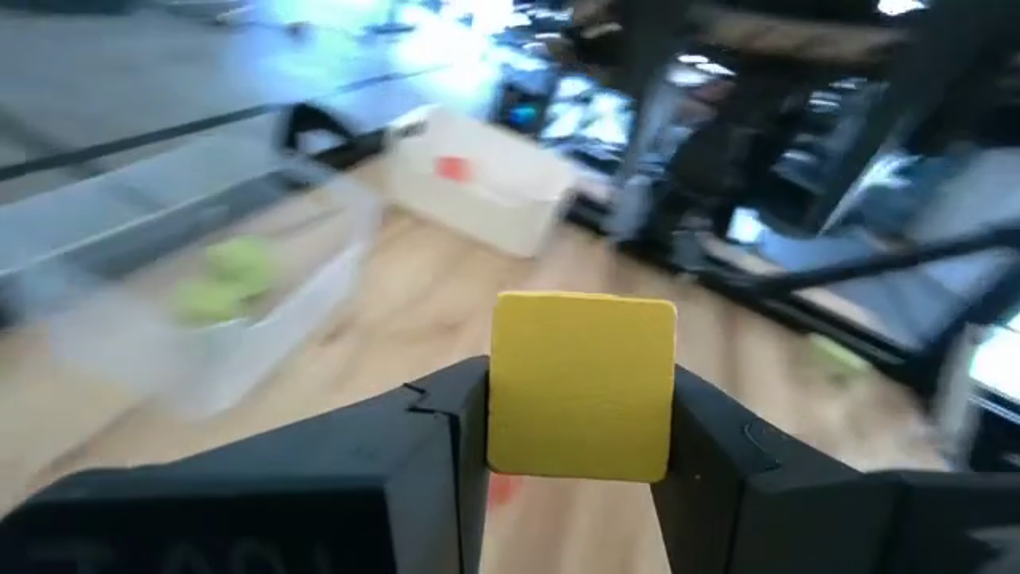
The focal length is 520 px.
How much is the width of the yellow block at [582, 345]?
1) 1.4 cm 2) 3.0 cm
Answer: 2
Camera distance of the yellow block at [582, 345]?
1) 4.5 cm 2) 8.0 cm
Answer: 2
